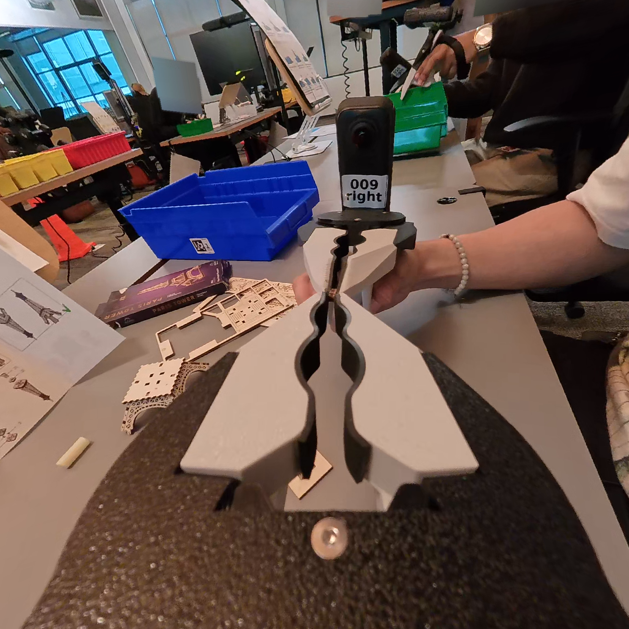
The point at (526, 263) or the point at (389, 58): which one is farther away from the camera?
Answer: the point at (389, 58)
Which has the larger distance to the camera, the point at (517, 489) or the point at (39, 502)?
Answer: the point at (39, 502)
The point at (579, 584) and the point at (180, 150): which one is nearer to the camera?
Answer: the point at (579, 584)
I want to know how far the point at (65, 178) is from the camera. Answer in millimetres.
Answer: 1632 mm
Not the pixel distance, the real one: how far is the point at (526, 263) from the point at (39, 502)? Answer in millimetres.
Answer: 498 mm
Kindly provide the distance between the point at (180, 150) and the point at (579, 584). Answer in millimetres.
Answer: 3921 mm
